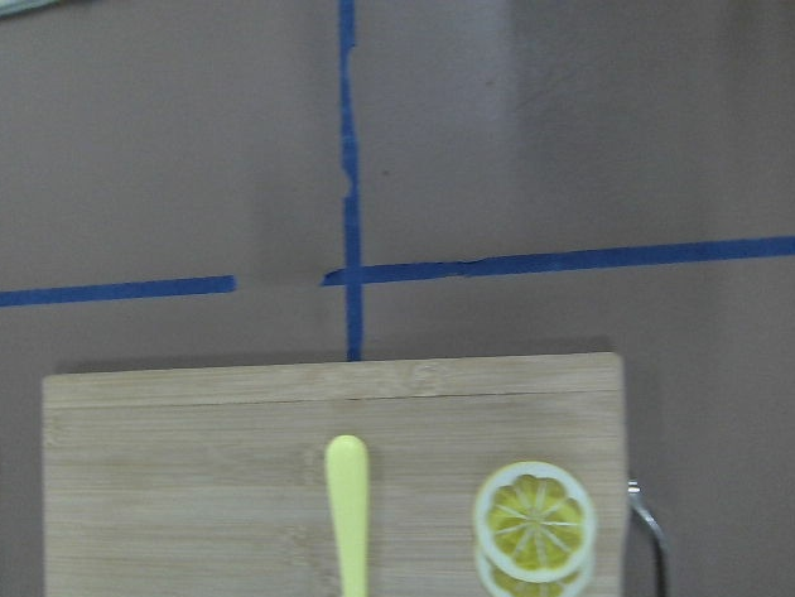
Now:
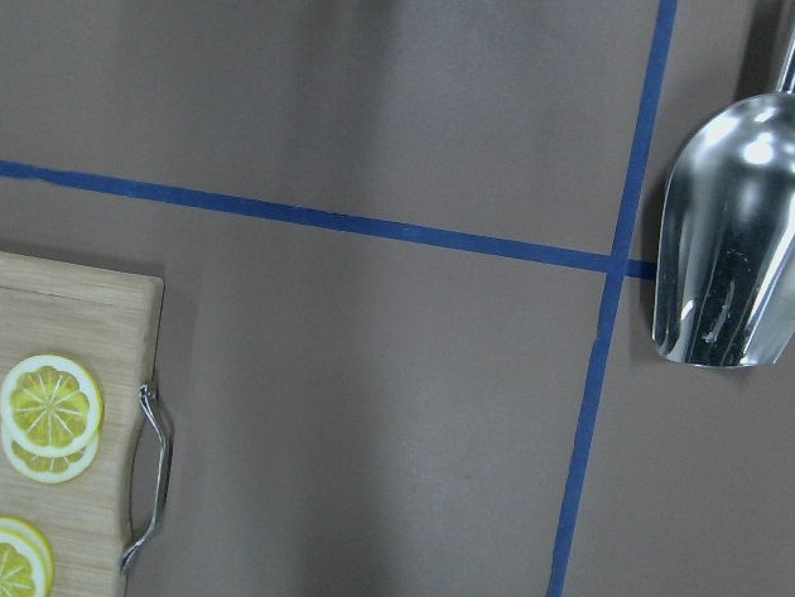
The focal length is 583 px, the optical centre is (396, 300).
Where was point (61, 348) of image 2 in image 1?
[531, 452]
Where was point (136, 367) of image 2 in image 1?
[623, 458]
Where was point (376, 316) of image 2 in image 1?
out of view
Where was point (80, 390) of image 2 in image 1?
[568, 496]
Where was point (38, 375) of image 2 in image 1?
[514, 487]
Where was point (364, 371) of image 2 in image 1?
out of view
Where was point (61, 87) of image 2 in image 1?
[461, 173]
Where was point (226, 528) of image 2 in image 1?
out of view
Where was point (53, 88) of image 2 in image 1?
[453, 176]
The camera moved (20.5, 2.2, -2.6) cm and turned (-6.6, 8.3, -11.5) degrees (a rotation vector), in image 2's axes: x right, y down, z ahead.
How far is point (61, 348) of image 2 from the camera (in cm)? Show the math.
In image 1: (531, 452)
Lens distortion: small
Without the rotation = (531, 452) rotated by (6.6, -8.3, 11.5) degrees = (418, 395)
Parallax in x = 418 - 61 = 357 px
Pixels from centre = 418 - 396 = 22 px
Depth = (focal length * move right - pixels from centre * move ahead) / parallax = (583 * 20.5 - 22 * (-2.6)) / 357 = (11951.5 - (-57.2)) / 357 = 12008.7 / 357 = 33.6 cm
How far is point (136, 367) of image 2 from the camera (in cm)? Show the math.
In image 1: (623, 458)
Lens distortion: small
Without the rotation = (623, 458) rotated by (6.6, -8.3, 11.5) degrees = (499, 414)
Parallax in x = 499 - 136 = 363 px
Pixels from centre = 499 - 396 = 103 px
Depth = (focal length * move right - pixels from centre * move ahead) / parallax = (583 * 20.5 - 103 * (-2.6)) / 363 = (11951.5 - (-267.8)) / 363 = 12219.3 / 363 = 33.7 cm
